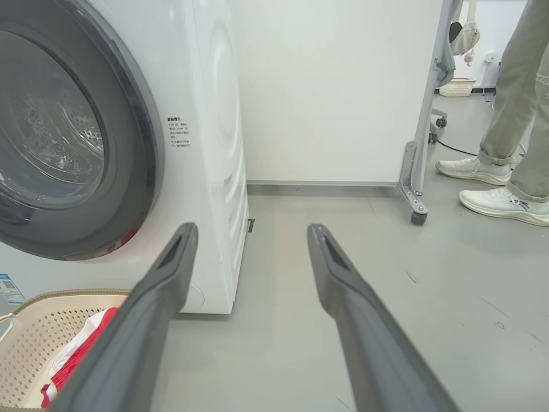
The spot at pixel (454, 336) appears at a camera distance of 0.621 metres.
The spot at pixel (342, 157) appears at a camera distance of 1.024 metres.
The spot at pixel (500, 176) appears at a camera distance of 1.176 metres.
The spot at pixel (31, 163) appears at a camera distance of 0.463 metres.
